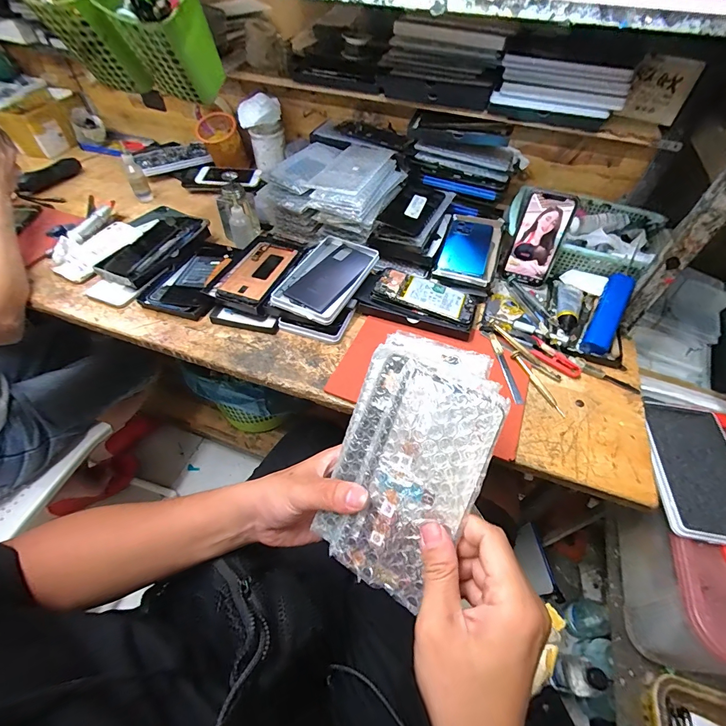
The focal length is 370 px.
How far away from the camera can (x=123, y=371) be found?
80.9 cm

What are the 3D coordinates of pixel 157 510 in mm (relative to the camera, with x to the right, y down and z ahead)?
(-191, 137, 342)

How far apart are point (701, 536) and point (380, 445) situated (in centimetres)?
40.5

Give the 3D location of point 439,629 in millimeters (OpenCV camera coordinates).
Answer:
(46, 159, 220)

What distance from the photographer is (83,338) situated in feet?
2.958

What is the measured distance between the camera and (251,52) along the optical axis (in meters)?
0.693

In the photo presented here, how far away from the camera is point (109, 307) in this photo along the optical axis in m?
0.570

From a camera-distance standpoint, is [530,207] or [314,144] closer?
[530,207]

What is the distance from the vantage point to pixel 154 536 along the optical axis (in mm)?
331

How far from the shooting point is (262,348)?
54.4cm

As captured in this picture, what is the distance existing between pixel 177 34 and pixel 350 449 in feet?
1.528

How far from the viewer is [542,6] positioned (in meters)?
0.363

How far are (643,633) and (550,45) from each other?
81.0 cm

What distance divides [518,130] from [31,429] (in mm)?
999

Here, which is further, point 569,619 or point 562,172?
point 569,619

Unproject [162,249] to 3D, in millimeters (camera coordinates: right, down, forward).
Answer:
(-337, -192, 620)

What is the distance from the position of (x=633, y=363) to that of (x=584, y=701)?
0.657 m

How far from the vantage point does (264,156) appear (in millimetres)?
785

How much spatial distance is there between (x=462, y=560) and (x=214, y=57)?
1.946 ft

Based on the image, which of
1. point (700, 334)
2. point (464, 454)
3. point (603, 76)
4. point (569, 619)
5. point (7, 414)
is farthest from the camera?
point (569, 619)

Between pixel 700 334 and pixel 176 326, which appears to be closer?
pixel 176 326

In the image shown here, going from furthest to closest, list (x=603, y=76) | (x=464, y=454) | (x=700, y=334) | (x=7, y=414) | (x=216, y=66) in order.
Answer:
(x=700, y=334), (x=7, y=414), (x=603, y=76), (x=216, y=66), (x=464, y=454)

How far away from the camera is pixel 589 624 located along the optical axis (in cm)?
75.5
